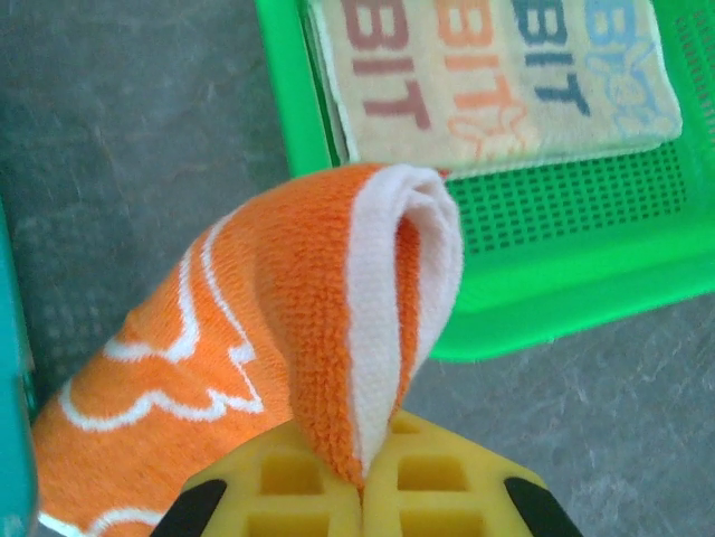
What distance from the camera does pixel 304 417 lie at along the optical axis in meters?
0.073

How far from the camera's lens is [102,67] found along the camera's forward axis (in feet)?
0.807

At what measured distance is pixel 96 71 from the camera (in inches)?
9.64

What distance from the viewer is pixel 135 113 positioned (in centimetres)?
24.7

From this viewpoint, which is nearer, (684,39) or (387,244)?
(387,244)

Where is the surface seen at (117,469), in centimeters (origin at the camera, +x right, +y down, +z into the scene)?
(-10.5, 8.8, 18.5)

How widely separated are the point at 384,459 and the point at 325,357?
1.9cm

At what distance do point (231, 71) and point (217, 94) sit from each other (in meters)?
0.018

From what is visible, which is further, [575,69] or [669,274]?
[575,69]

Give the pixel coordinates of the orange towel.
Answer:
(280, 302)

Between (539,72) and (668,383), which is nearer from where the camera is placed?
(539,72)

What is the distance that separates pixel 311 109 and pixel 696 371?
34.4cm

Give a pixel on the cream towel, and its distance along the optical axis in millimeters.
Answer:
(492, 67), 285 millimeters

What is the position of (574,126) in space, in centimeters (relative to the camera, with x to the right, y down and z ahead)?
(14.4, -9.3, 29.4)

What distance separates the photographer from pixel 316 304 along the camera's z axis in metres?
0.073

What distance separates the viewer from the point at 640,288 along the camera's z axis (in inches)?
7.91

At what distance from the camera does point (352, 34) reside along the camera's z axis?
25.9 cm

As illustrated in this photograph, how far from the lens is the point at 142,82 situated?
0.251m

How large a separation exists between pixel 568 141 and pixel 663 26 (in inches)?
6.44
